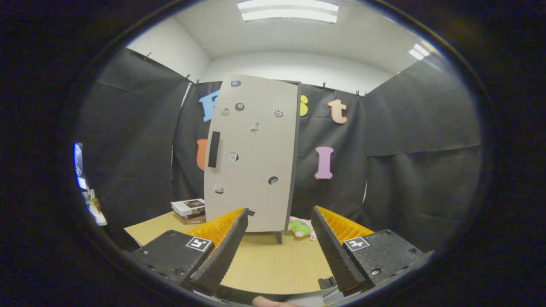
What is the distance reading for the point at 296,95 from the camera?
594 millimetres

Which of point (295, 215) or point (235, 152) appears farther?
point (295, 215)

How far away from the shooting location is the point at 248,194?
48.7cm

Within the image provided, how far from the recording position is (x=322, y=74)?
49.22 inches

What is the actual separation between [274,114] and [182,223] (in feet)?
2.913

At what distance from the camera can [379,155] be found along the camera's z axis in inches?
36.82

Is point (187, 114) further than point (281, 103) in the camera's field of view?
Yes

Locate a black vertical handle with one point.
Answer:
(214, 149)

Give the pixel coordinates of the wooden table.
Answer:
[273,265]

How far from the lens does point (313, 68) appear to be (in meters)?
1.269

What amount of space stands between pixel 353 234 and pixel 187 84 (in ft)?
5.498

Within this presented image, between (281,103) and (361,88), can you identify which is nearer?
(281,103)

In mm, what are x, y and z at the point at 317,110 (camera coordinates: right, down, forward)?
(367, -464, 1160)

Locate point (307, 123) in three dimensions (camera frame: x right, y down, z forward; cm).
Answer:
(27.0, -31.7, 116.0)

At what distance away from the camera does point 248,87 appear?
50.8 centimetres

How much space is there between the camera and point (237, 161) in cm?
48.4

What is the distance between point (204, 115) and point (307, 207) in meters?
1.321

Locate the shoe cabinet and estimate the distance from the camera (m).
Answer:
(251, 154), 0.503 m

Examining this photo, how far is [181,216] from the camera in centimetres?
61.8

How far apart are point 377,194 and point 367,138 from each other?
0.604 m
